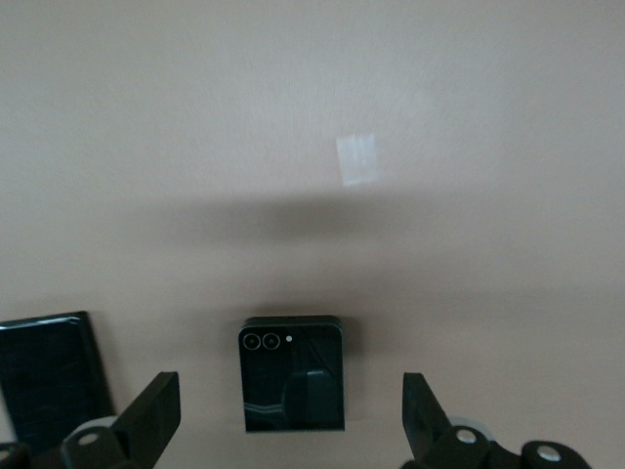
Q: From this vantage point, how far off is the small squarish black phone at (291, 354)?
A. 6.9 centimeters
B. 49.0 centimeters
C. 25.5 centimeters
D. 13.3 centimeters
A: C. 25.5 centimeters
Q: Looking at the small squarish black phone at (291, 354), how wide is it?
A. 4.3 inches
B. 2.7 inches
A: B. 2.7 inches
